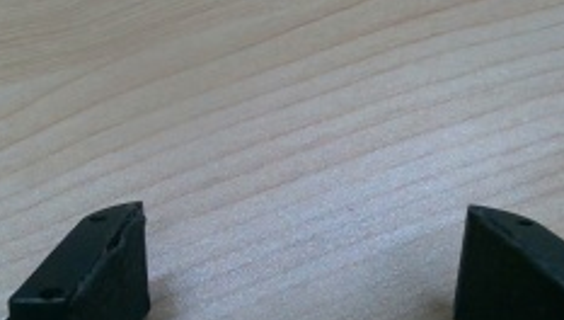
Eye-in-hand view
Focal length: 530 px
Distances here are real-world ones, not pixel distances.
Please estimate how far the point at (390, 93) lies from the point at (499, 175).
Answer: 3.4 cm
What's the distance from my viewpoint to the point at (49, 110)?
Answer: 13.0 cm
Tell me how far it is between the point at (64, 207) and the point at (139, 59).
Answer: 4.8 cm
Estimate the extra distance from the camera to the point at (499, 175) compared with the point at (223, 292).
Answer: 2.1 cm
